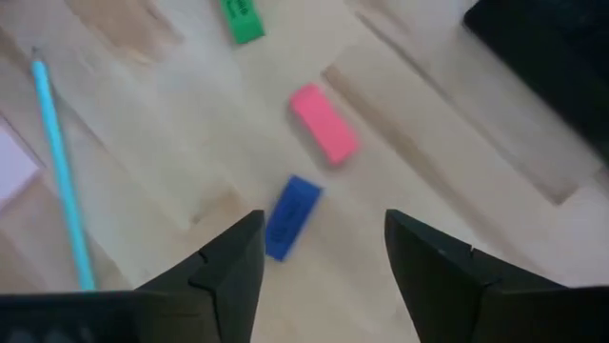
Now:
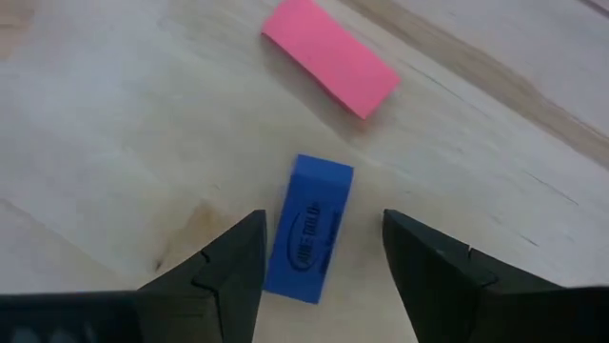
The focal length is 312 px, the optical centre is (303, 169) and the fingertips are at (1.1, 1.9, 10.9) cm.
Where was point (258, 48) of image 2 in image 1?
[285, 109]
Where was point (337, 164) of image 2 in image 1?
[314, 184]
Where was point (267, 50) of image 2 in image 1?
[290, 112]
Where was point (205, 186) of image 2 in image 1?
[234, 178]
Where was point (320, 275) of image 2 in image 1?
[288, 246]
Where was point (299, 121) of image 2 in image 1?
[295, 154]
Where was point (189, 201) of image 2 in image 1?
[222, 185]
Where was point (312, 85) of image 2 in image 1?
[310, 136]
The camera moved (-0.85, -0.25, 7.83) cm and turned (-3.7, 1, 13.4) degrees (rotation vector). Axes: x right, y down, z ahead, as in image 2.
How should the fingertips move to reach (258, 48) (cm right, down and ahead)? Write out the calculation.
Match in image 1: (285, 109)
Lens distortion: small
With the camera's turn undone = (285, 109) rotated by (3.7, -1, -13.4) degrees = (263, 94)
Shift in y = 94 − 48 = 46 px
Pixels from centre = 94 − 169 = -75 px
Depth = (focal length × move down − pixels from centre × move ahead) ÷ shift = (312 × (-0.25) − (-75) × 7.83) ÷ 46 = (-78 − (-587.25)) ÷ 46 = 509.25 ÷ 46 = 11.1 cm
Right of the camera = (x − centre x) × depth ÷ focal length = (258 − 303) × 11.1 ÷ 312 = -1.6 cm
Down from the camera = (y − centre y) × depth ÷ focal length = (48 − 169) × 11.1 ÷ 312 = -4.3 cm
From the fingertips = (right, down, depth) − fingertips = (-1.6, -4.3, 11.1) − (1.1, 1.9, 10.9) = (-2.7, -6.2, 0.2) cm
Between the fingers? no
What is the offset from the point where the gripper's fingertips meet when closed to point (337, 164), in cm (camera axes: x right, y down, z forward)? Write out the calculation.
Match in image 1: (314, 184)
Lens distortion: small
With the camera's turn undone = (314, 184) rotated by (3.7, -1, -13.4) degrees = (309, 162)
Shift in x = 309 − 337 = -28 px
Pixels from centre = 309 − 303 = 6 px
Depth = (focal length × move right − pixels from centre × move ahead) ÷ shift = (312 × (-0.85) − 6 × 7.83) ÷ (-28) = (-265.2 − 46.98) ÷ (-28) = -312.18 ÷ (-28) = 11.1 cm
Right of the camera = (x − centre x) × depth ÷ focal length = (337 − 303) × 11.1 ÷ 312 = 1.2 cm
Down from the camera = (y − centre y) × depth ÷ focal length = (164 − 169) × 11.1 ÷ 312 = -0.2 cm
From the fingertips = (right, down, depth) − fingertips = (1.2, -0.2, 11.1) − (1.1, 1.9, 10.9) = (0.1, -2.1, 0.2) cm
Between the fingers? no
